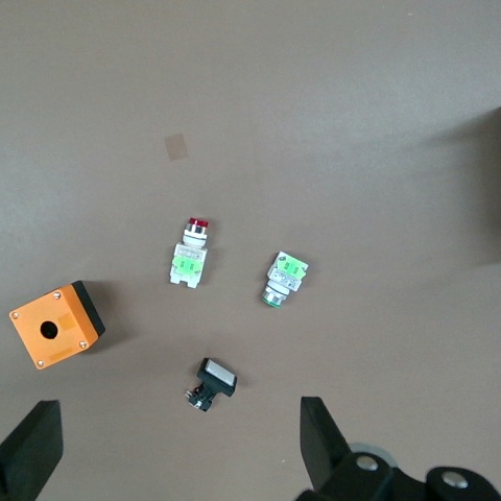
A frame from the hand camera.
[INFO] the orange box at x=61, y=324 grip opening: 89 mm
